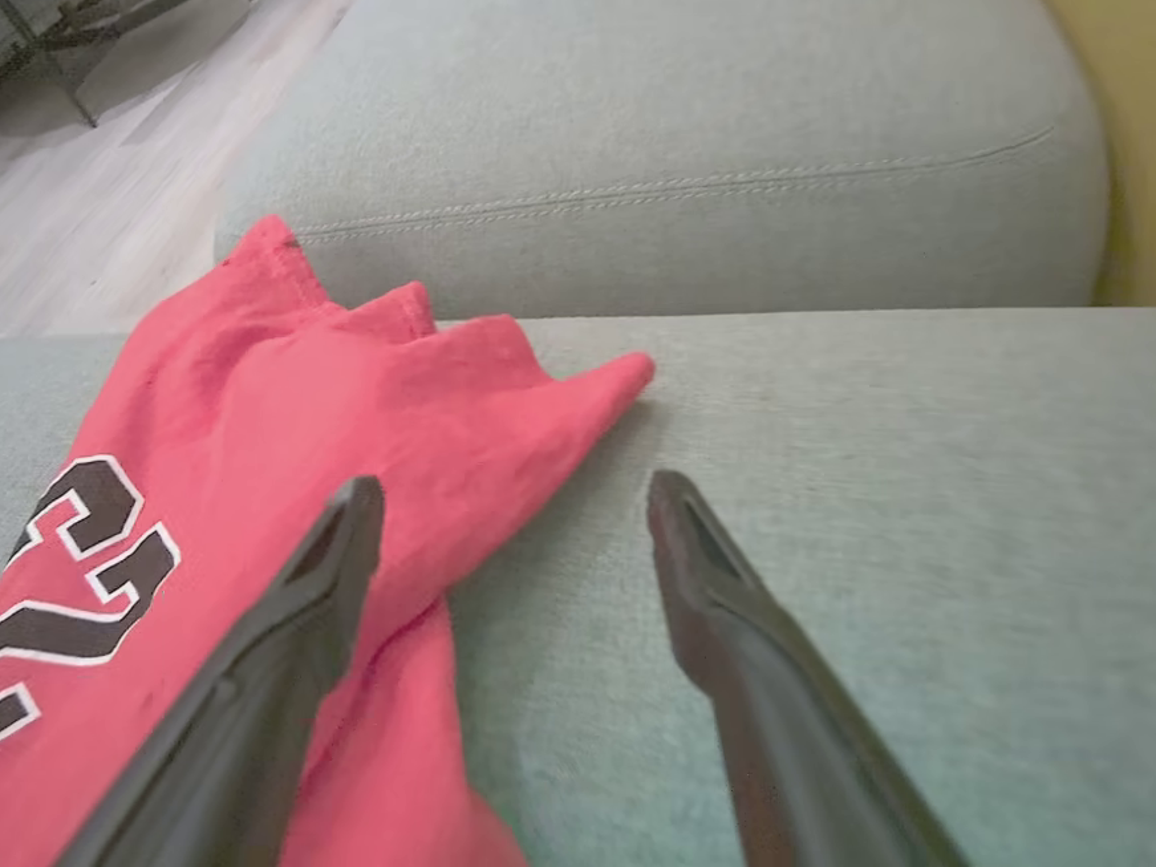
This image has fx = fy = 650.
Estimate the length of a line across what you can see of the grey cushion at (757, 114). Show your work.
Physical span ~ 50.4 cm
Endpoints: (275, 114), (1092, 114)
Apparent span = 1092 - 275 = 817 px
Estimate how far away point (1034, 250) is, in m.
0.323
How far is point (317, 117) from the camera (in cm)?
45.8
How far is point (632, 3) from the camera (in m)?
0.410
